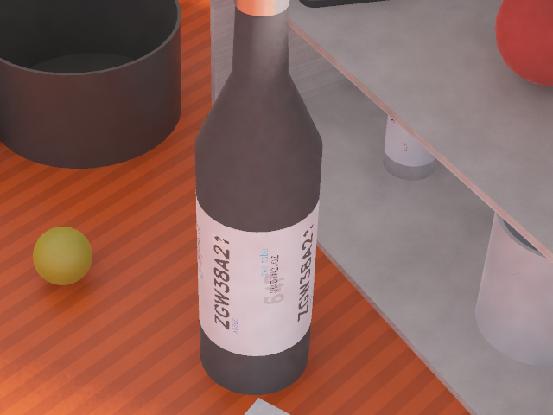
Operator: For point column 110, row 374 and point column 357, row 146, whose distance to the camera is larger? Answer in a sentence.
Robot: Of point column 110, row 374 and point column 357, row 146, the one sitting further away is point column 357, row 146.
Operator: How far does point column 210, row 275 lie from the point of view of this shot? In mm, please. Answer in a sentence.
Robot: The distance from the camera to point column 210, row 275 comes out to 730 millimeters.
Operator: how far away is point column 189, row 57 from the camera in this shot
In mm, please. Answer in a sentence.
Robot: In this image, the depth of point column 189, row 57 is roughly 1084 millimeters.
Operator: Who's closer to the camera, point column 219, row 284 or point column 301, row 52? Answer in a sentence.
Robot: Comparing how far point column 219, row 284 and point column 301, row 52 are from the camera, the nearer is point column 219, row 284.
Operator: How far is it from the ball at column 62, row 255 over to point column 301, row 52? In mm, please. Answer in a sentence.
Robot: The straight-line distance between the ball at column 62, row 255 and point column 301, row 52 is 290 millimeters.
